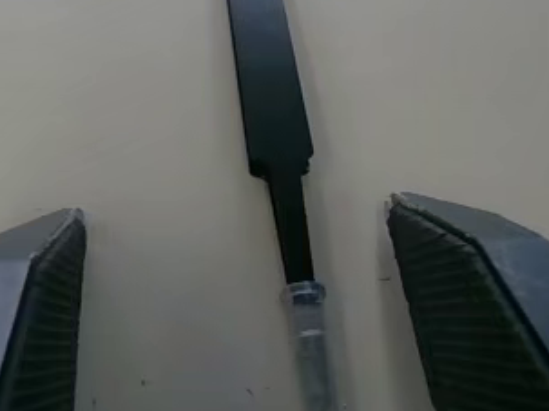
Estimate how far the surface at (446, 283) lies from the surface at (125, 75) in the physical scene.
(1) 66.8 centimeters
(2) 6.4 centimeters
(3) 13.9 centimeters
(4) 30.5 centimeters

(2)

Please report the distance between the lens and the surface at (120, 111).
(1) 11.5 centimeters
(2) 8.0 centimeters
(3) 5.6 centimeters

(1)

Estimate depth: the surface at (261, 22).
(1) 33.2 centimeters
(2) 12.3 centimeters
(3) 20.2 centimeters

(2)

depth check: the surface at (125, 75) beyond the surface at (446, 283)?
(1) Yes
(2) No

(1)

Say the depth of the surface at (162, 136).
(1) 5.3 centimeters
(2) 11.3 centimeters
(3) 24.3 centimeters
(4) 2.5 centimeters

(2)

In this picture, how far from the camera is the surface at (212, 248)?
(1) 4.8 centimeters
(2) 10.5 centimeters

(2)

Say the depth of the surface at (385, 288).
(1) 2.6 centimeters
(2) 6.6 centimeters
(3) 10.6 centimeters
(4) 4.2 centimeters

(3)

